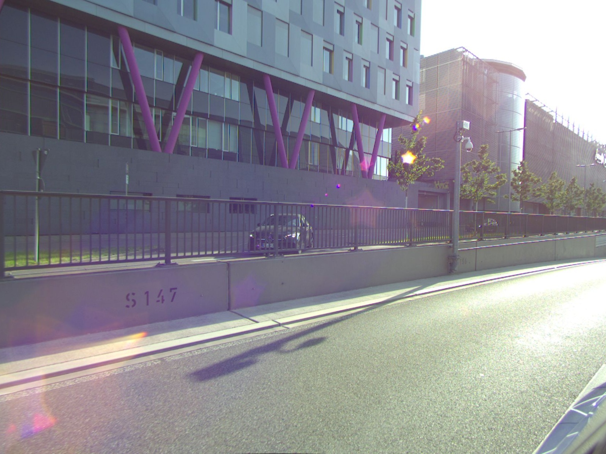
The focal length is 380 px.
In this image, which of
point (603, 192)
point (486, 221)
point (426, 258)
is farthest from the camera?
point (603, 192)

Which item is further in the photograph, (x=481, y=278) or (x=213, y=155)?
(x=213, y=155)

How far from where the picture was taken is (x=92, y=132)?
21.3 m

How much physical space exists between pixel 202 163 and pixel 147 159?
3773 mm

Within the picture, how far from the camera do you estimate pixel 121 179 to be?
2122 centimetres

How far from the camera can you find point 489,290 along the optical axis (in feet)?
29.6

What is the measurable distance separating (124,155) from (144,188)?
2159 mm

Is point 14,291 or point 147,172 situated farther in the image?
point 147,172

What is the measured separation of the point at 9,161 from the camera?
17.5 meters

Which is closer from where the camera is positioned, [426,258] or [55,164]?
[426,258]

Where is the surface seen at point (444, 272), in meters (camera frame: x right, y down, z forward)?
(4.20, 1.31, 11.50)

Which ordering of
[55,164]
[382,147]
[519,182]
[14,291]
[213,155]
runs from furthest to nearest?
[382,147] > [519,182] > [213,155] > [55,164] > [14,291]

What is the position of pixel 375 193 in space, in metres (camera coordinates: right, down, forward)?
(7.31, -3.30, 38.74)

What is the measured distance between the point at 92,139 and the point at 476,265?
20.8 meters

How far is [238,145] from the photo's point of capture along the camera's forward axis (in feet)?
94.4

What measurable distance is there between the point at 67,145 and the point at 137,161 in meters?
3.71

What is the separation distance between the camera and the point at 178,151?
25124mm

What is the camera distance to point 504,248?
14.9 m

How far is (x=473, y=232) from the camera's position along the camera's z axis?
13.5 meters

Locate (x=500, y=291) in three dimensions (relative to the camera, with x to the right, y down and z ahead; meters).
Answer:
(4.50, 1.43, 8.92)

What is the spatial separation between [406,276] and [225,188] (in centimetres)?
1856

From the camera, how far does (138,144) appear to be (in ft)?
76.1

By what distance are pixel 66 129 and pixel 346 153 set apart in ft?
96.5
